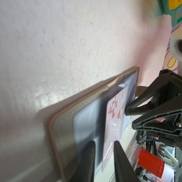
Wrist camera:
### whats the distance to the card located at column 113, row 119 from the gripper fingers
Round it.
3 centimeters

